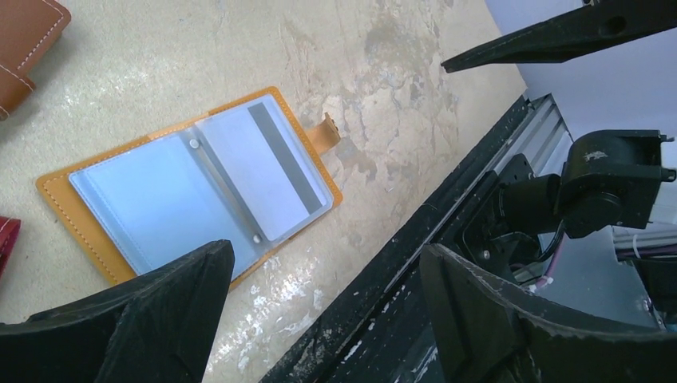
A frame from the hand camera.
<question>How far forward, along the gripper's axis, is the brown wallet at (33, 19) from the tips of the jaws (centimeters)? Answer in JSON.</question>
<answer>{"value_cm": 9.5}</answer>
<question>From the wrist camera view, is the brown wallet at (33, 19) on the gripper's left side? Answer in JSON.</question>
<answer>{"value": true}</answer>
